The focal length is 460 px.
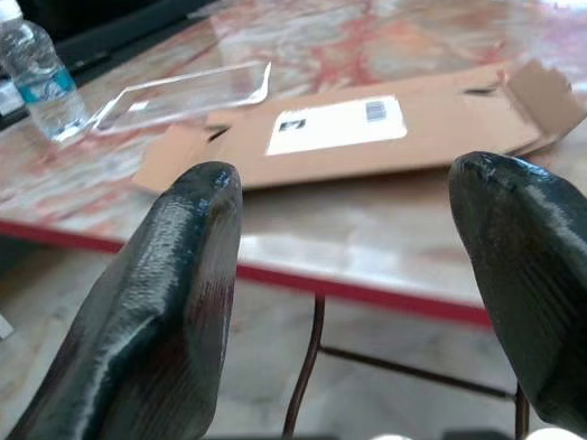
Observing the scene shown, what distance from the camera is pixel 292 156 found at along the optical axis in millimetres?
282

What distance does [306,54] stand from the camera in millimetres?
496

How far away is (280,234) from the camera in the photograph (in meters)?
0.24

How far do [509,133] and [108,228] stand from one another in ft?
0.81

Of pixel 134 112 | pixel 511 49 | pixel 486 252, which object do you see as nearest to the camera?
pixel 486 252

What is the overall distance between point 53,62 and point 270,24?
32.2 centimetres

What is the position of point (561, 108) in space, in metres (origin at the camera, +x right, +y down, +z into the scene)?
(0.156, -0.065, 0.256)

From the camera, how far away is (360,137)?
0.28 meters

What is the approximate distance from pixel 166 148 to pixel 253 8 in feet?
1.76

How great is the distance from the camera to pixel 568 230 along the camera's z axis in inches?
2.38

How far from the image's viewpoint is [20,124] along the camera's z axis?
55.2cm

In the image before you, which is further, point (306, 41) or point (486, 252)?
point (306, 41)

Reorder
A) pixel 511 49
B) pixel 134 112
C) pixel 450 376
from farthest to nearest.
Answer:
pixel 450 376 > pixel 134 112 > pixel 511 49

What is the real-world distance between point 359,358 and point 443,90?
0.68m

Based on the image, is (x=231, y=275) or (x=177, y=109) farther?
(x=177, y=109)

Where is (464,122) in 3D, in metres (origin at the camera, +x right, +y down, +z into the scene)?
(0.101, -0.058, 0.264)

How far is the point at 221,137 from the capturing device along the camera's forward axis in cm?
34.4

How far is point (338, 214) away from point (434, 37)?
0.30 meters

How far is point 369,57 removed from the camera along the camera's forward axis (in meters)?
0.44

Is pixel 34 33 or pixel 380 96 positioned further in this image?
pixel 34 33

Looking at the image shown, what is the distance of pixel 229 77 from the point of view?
1.585ft

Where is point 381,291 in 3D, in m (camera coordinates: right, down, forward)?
(0.039, 0.031, 0.199)

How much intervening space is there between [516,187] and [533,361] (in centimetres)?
2.7
